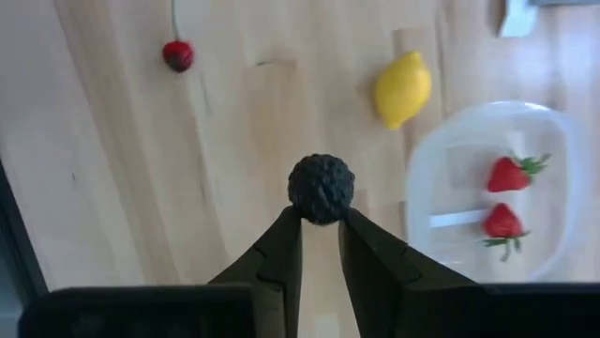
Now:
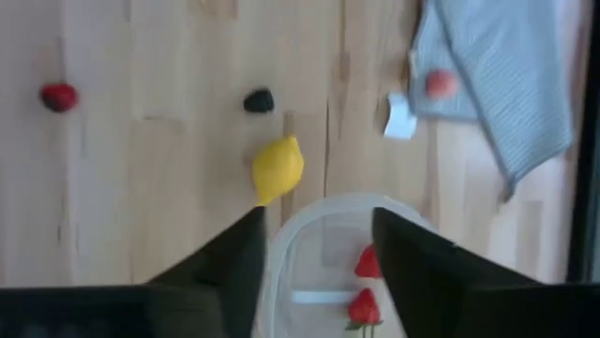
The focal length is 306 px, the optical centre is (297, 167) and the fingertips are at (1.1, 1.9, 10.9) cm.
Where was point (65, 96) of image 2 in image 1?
[185, 54]
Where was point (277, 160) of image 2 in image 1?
[403, 80]
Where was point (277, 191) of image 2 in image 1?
[404, 115]
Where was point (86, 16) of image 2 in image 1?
out of view
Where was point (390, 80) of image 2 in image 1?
out of view
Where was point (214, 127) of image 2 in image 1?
[325, 61]
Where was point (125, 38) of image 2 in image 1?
out of view
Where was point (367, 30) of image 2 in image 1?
out of view
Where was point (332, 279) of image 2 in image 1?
[463, 199]
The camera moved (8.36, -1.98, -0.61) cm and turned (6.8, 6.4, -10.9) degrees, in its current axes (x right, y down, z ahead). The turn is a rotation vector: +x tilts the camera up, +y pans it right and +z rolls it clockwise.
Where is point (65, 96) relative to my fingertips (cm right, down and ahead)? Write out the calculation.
Same point in image 1: (185, 54)
Lens distortion: small
Corrected for the turn = (185, 54) rotated by (-6.8, -6.4, 10.9) degrees = (171, 67)
Parallax in x = 171 - 65 = 106 px
Pixels from centre = 171 - 297 = -126 px
Depth = (focal length · move right - pixels from centre · move ahead) / parallax = (306 · 8.36 - (-126) · (-0.61)) / 106 = (2558.16 - 76.86) / 106 = 2481.3 / 106 = 23.4 cm
Right of the camera ≈ -18.0 cm
Down from the camera ≈ -5.5 cm
From the fingertips = (right, down, depth) - fingertips = (-18.0, -5.5, 23.4) - (1.1, 1.9, 10.9) = (-19.1, -7.4, 12.5) cm
Between the fingers? no
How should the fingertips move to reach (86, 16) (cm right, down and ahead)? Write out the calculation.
Same point in image 1: out of view, so can't triangulate
Depth ≈ 24.2 cm
Right of the camera ≈ -16.9 cm
Down from the camera ≈ -12.1 cm
From the fingertips = (right, down, depth) - fingertips = (-16.9, -12.1, 24.2) - (1.1, 1.9, 10.9) = (-18.0, -14.0, 13.3) cm
Between the fingers? no
